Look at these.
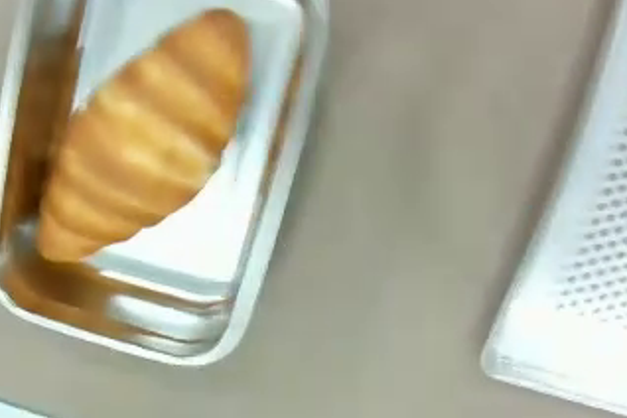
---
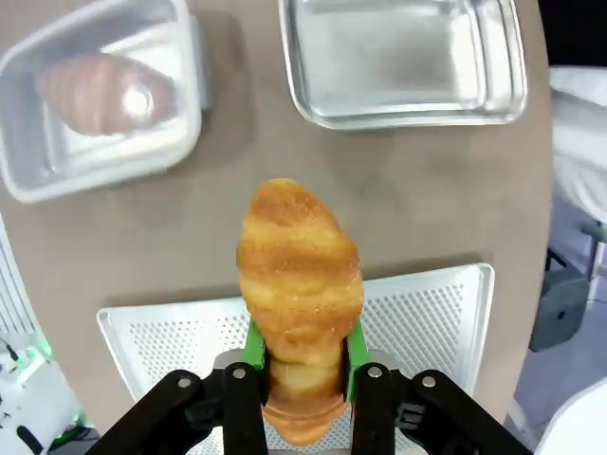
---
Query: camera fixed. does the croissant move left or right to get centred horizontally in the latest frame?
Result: Right.
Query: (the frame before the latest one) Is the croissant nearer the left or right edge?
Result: Left.
